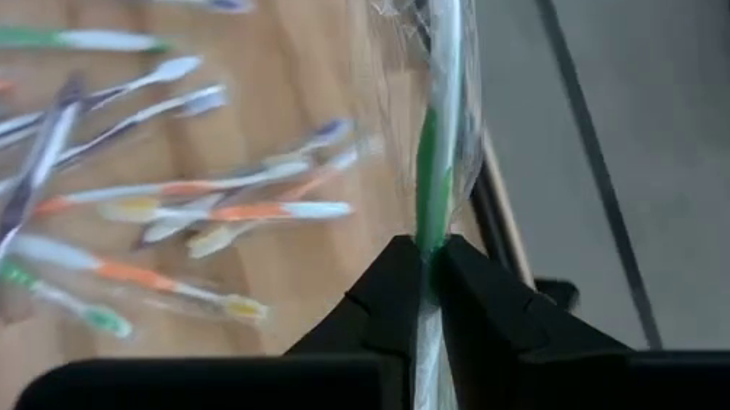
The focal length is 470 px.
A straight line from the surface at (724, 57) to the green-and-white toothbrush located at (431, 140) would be 103 inches long.
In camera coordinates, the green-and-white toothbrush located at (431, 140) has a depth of 4 inches.
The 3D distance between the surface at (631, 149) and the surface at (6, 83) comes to 75 inches.
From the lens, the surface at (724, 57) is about 80 inches away.
